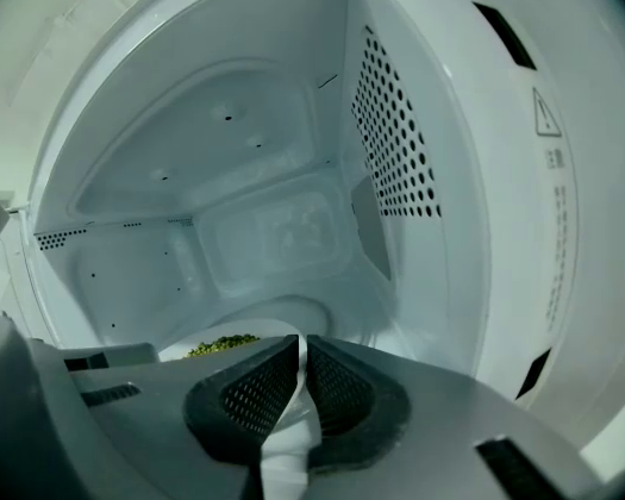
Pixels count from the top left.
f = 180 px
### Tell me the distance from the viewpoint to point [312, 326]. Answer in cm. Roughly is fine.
18 centimeters

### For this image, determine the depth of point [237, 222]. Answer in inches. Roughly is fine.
12 inches

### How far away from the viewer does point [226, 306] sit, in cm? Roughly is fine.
28 centimeters

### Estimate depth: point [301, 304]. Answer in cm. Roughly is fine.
23 centimeters

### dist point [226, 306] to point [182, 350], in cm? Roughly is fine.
15 centimeters

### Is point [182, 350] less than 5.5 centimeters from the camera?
No

